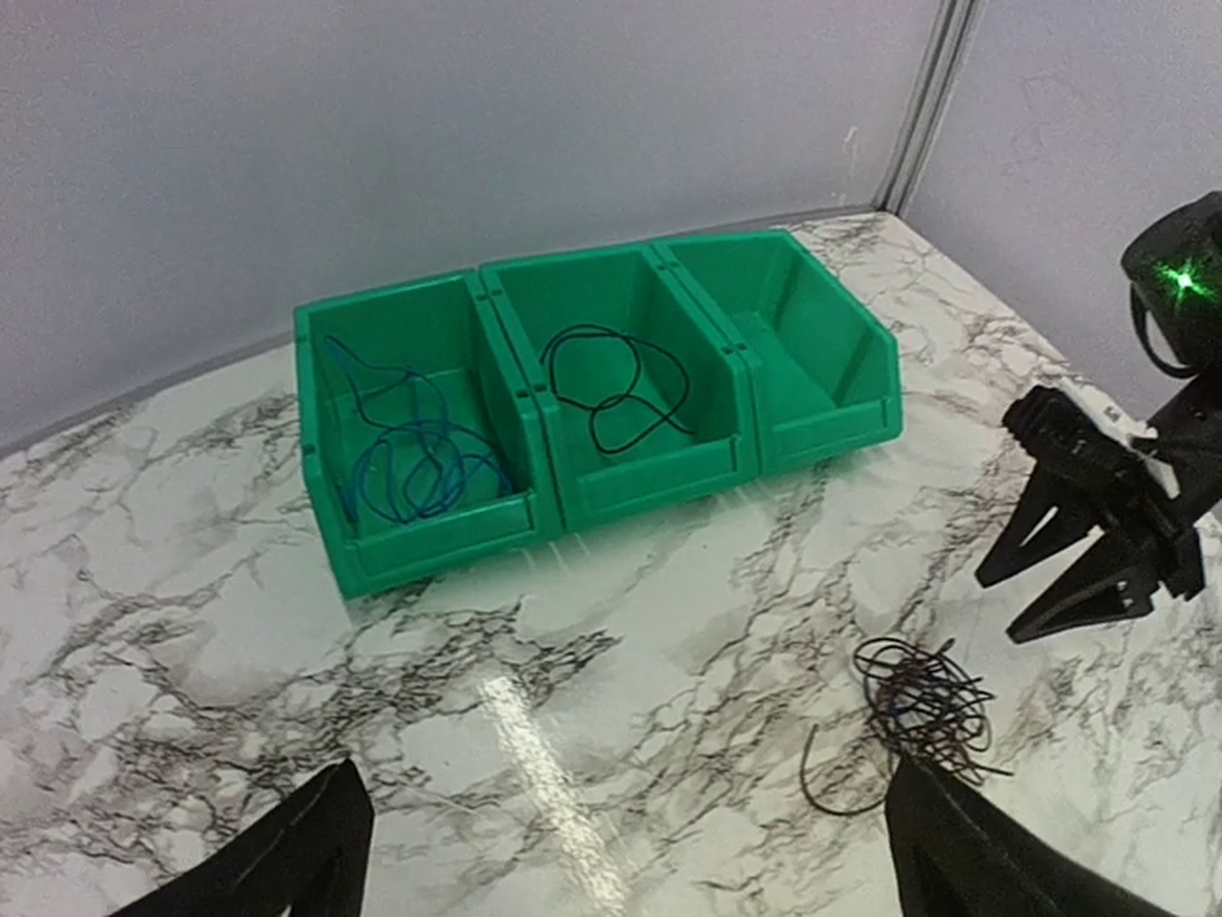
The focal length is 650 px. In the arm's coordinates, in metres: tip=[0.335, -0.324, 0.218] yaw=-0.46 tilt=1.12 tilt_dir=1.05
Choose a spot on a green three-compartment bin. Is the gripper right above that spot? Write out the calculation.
Green three-compartment bin: at (808, 396)
Spot straight below the gripper: (574, 879)
Error right in the image ≈ 0.162 m
Error up in the image ≈ 0.320 m
Image right, in the arm's axes = (cos(yaw), sin(yaw)) = (cos(-0.46), sin(-0.46)) = (0.896, -0.444)
Image up, in the arm's axes = (-sin(yaw), cos(yaw)) = (0.444, 0.896)
Move = error right · image right + error up · image up = 0.162 · (0.896, -0.444) + 0.320 · (0.444, 0.896) = (0.287, 0.215) m
Goal = tip + move = (0.335, -0.324) + (0.287, 0.215) = (0.622, -0.109) m
Distance to move = √(0.287² + 0.215²) = 0.359 m
Lined up (within 0.02 m)? 0.359 ≥ 0.02, so no
